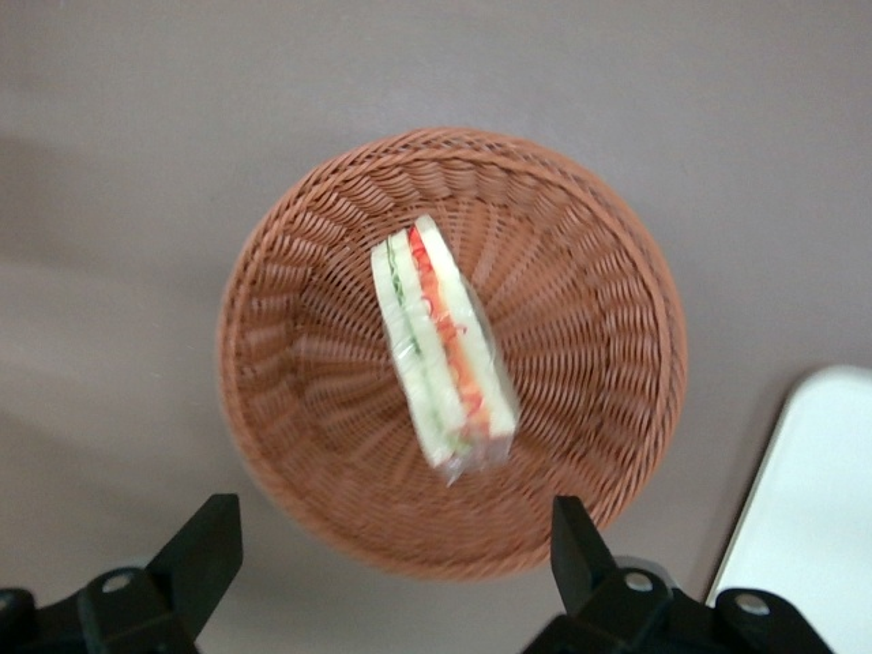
Question: Distance from the end of the fingers to the sandwich located at (440, 349), please.
Answer: The gap is 12.4 cm.

Question: Identify whether the tray located at (818, 503) is left or right of the gripper in the image.
Answer: Right, as far as I can tell.

Question: From the fingertips, how would one move along the gripper's axes to arrive at the basket located at (600, 260)?
Answer: Should be 11.4 cm to the right, 6.9 cm up and 18.3 cm forward.

Question: In the image seen by the wrist camera, must the arm shift upward or downward to aim at the tray located at (818, 503)?
Answer: I'd say down.

